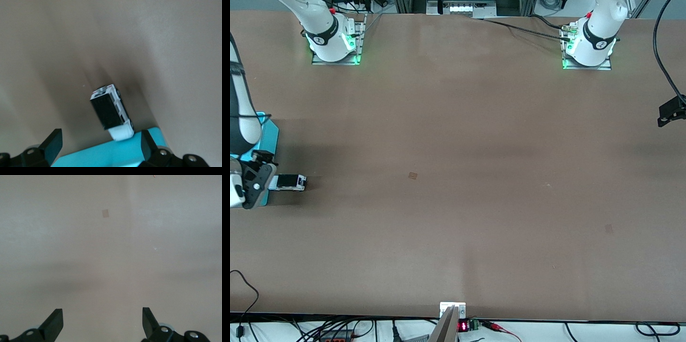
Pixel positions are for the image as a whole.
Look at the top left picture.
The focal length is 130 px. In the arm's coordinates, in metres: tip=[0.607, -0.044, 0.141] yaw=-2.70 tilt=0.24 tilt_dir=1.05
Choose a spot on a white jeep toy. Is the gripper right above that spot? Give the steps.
White jeep toy: pixel (112, 112)
Going straight down, the gripper lands at: (115, 104)
Offset right in the image ≈ -0.005 m
Offset up in the image ≈ -0.015 m
Image right, in the arm's axes = (cos(yaw), sin(yaw)) = (cos(-2.70), sin(-2.70)) = (-0.904, -0.427)
Image up, in the arm's axes = (-sin(yaw), cos(yaw)) = (0.427, -0.904)
Move = offset right · image right + offset up · image up = -0.005 · (-0.904, -0.427) + (-0.015) · (0.427, -0.904) = (-0.002, 0.016) m
New position = tip + move = (0.607, -0.044) + (-0.002, 0.016) = (0.605, -0.028) m
Distance to move = √((-0.002)² + 0.016²) = 0.016 m
Lined up (within 0.02 m)? 0.016 < 0.02, so yes
